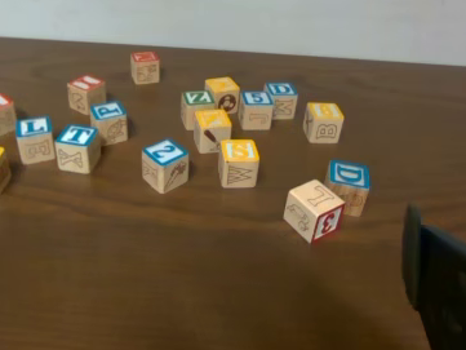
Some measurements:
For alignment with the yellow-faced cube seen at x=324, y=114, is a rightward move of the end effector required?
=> yes
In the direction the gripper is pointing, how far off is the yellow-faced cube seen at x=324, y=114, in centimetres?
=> 30.1
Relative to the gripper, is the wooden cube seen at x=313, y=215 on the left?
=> no
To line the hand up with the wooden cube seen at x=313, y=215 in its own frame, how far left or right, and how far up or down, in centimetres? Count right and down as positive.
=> [8.7, 11.7]
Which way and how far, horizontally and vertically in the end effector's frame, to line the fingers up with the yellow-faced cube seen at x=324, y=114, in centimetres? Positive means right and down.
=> [12.9, 9.5]
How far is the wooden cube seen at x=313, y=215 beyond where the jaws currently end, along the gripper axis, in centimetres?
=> 17.3
